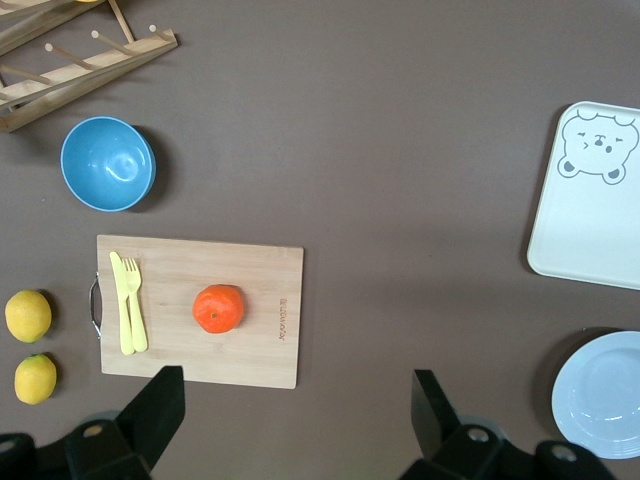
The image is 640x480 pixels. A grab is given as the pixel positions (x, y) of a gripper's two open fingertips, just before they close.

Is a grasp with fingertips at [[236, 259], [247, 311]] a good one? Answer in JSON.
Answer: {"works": false, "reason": "slips"}

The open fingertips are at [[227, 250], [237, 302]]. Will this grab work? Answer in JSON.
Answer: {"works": false, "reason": "finger_hits_object"}

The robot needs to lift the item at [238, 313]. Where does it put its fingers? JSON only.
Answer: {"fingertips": [[197, 288], [242, 325]]}

